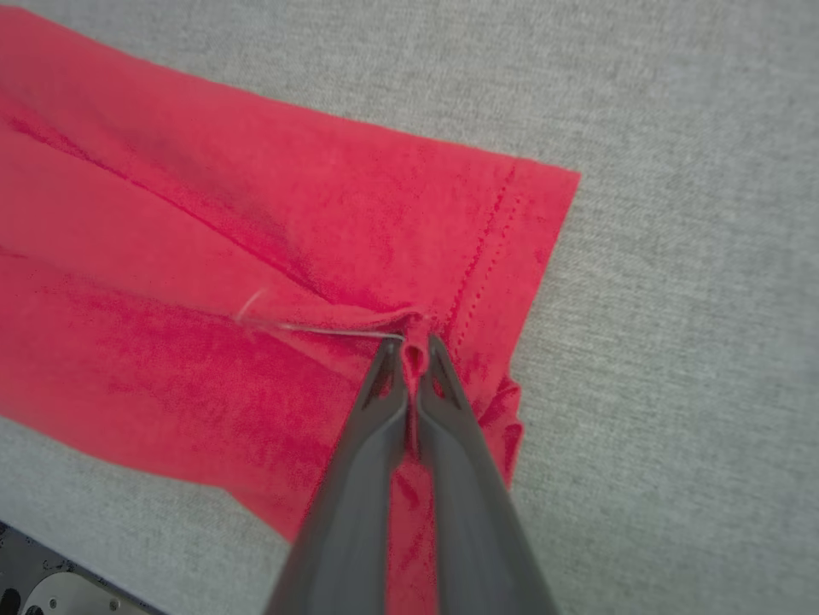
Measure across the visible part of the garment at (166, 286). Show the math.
Real size ≈ 12.7 cm
Opposite edges: (115, 462), (225, 86)
Size in pixels = sqrt((225 - 115)^2 + (462 - 86)^2) = 392 px
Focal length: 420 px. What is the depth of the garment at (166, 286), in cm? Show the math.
Depth = focal length * real size / size in pixels = 420 * 12.7 / 392 = 13.6 cm
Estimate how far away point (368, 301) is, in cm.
11.8
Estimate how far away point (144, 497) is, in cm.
13.9
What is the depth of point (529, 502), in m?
0.11
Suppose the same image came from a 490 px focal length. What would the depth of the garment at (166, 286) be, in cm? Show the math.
Depth = focal length * real size / size in pixels = 490 * 12.7 / 392 = 15.9 cm
